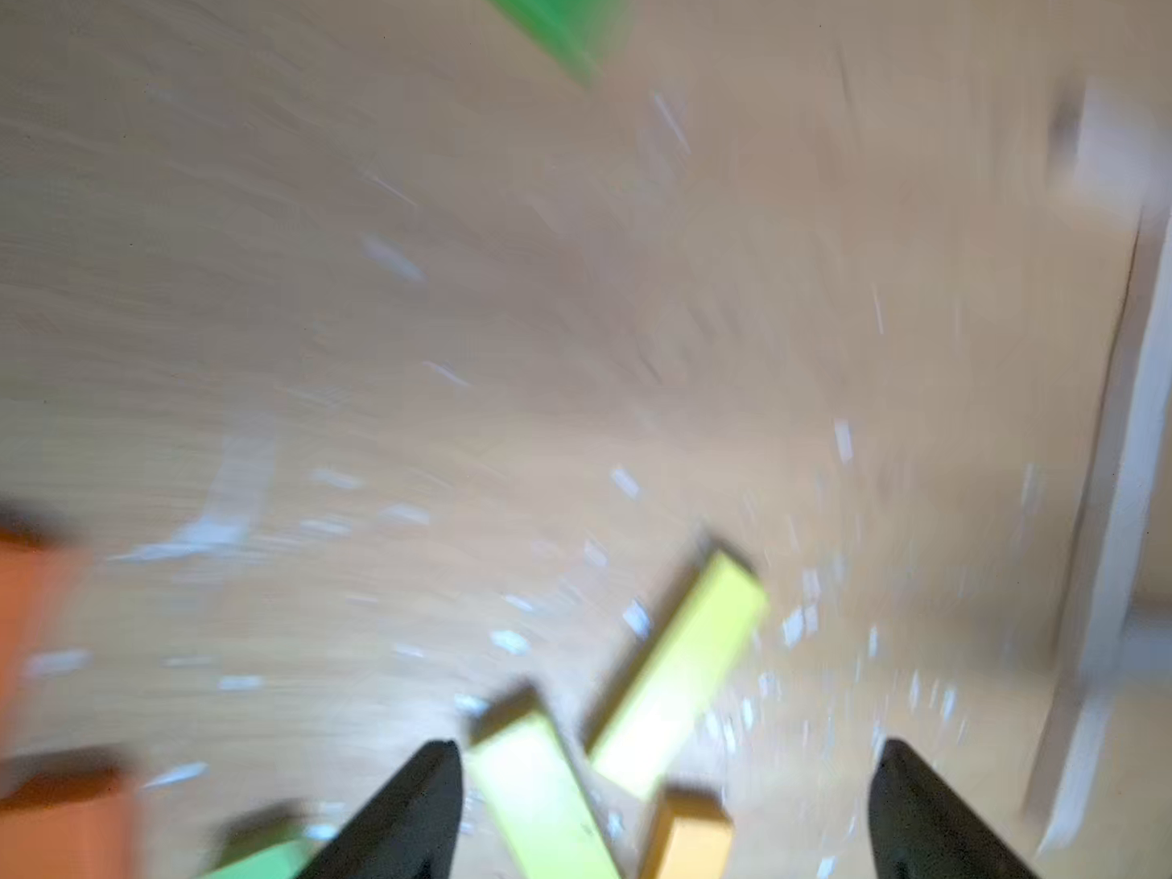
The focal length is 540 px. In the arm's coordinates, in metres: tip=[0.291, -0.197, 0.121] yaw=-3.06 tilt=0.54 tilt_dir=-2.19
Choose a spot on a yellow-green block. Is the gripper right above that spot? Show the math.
Yellow-green block: at (632, 749)
Going straight down, the gripper lands at: (542, 586)
Offset right in the picture ≈ 0.030 m
Offset up in the picture ≈ -0.058 m
Picture right, in the arm's axes = (cos(yaw), sin(yaw)) = (cos(-3.06), sin(-3.06)) = (-0.997, -0.082)
Picture up, in the arm's axes = (-sin(yaw), cos(yaw)) = (0.082, -0.997)
Move = offset right · picture right + offset up · picture up = 0.030 · (-0.997, -0.082) + (-0.058) · (0.082, -0.997) = (-0.035, 0.055) m
Goal = tip + move = (0.291, -0.197) + (-0.035, 0.055) = (0.256, -0.142) m
Length of the move = √((-0.035)² + 0.055²) = 0.065 m
Lined up (within 0.02 m)? 0.065 ≥ 0.02, so no
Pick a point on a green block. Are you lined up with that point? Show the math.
Green block: at (563, 8)
Going straight down, the gripper lands at: (542, 586)
Offset right in the picture ≈ 0.008 m
Offset up in the picture ≈ 0.188 m
Picture right, in the arm's axes = (cos(yaw), sin(yaw)) = (cos(-3.06), sin(-3.06)) = (-0.997, -0.082)
Picture up, in the arm's axes = (-sin(yaw), cos(yaw)) = (0.082, -0.997)
Move = offset right · picture right + offset up · picture up = 0.008 · (-0.997, -0.082) + 0.188 · (0.082, -0.997) = (0.007, -0.188) m
Goal = tip + move = (0.291, -0.197) + (0.007, -0.188) = (0.298, -0.385) m
Length of the move = √(0.007² + (-0.188)²) = 0.188 m
Lined up (within 0.02 m)? 0.188 ≥ 0.02, so no
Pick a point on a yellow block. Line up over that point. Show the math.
Yellow block: at (691, 836)
Going straight down, the gripper lands at: (542, 586)
Offset right in the picture ≈ 0.053 m
Offset up in the picture ≈ -0.095 m
Picture right, in the arm's axes = (cos(yaw), sin(yaw)) = (cos(-3.06), sin(-3.06)) = (-0.997, -0.082)
Picture up, in the arm's axes = (-sin(yaw), cos(yaw)) = (0.082, -0.997)
Move = offset right · picture right + offset up · picture up = 0.053 · (-0.997, -0.082) + (-0.095) · (0.082, -0.997) = (-0.061, 0.090) m
Goal = tip + move = (0.291, -0.197) + (-0.061, 0.090) = (0.230, -0.107) m
Length of the move = √((-0.061)² + 0.090²) = 0.109 m
Lined up already (within 0.02 m)? 0.109 ≥ 0.02, so no
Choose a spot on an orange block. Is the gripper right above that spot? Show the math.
Orange block: at (58, 867)
Going straight down, the gripper lands at: (542, 586)
Offset right in the picture ≈ -0.136 m
Offset up in the picture ≈ -0.056 m
Picture right, in the arm's axes = (cos(yaw), sin(yaw)) = (cos(-3.06), sin(-3.06)) = (-0.997, -0.082)
Picture up, in the arm's axes = (-sin(yaw), cos(yaw)) = (0.082, -0.997)
Move = offset right · picture right + offset up · picture up = -0.136 · (-0.997, -0.082) + (-0.056) · (0.082, -0.997) = (0.131, 0.067) m
Goal = tip + move = (0.291, -0.197) + (0.131, 0.067) = (0.422, -0.130) m
Length of the move = √(0.131² + 0.067²) = 0.147 m
Lined up (within 0.02 m)? 0.147 ≥ 0.02, so no
